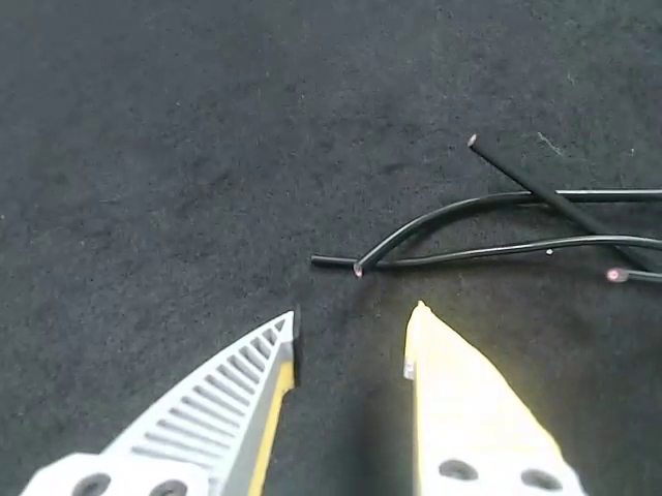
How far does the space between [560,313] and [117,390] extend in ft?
0.518

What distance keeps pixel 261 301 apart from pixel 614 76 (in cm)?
17.7

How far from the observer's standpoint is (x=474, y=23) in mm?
213

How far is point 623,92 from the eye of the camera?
0.199 metres

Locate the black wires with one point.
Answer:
(495, 222)

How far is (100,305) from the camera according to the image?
0.174 meters

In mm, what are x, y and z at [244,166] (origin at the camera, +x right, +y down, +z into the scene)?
(-31, -31, 191)

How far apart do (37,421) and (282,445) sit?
8.4 cm

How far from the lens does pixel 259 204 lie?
0.186m

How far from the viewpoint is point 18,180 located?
191 millimetres

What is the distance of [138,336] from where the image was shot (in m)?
0.170

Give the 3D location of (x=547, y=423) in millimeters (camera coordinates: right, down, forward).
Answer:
(76, 60, 157)

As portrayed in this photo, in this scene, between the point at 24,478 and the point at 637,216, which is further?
the point at 637,216

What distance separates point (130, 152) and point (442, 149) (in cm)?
12.8

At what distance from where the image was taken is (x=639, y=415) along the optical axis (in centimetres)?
15.7

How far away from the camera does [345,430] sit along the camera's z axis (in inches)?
6.19

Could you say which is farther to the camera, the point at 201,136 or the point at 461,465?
the point at 201,136

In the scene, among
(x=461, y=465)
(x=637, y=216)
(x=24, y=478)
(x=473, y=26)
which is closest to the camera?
(x=461, y=465)
